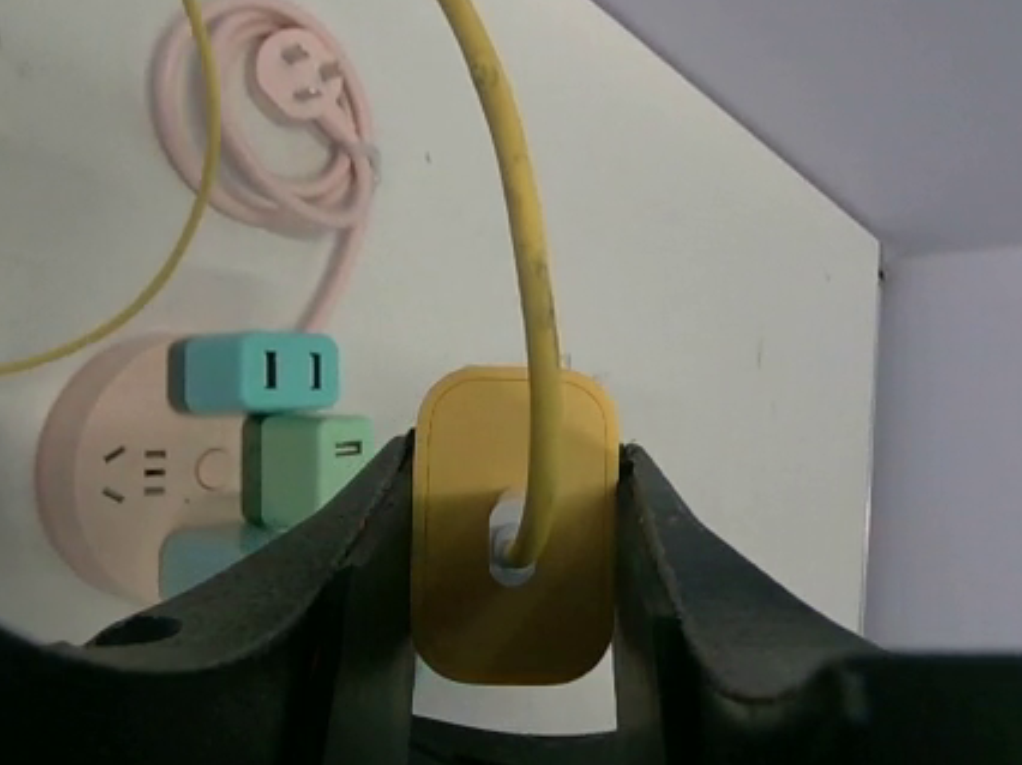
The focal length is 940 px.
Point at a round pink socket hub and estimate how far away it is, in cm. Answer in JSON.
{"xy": [130, 468], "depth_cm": 31.7}
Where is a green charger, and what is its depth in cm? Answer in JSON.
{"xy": [303, 461], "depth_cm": 32.7}
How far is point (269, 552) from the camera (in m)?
0.099
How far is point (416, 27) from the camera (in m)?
0.461
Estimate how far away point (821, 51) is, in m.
0.600
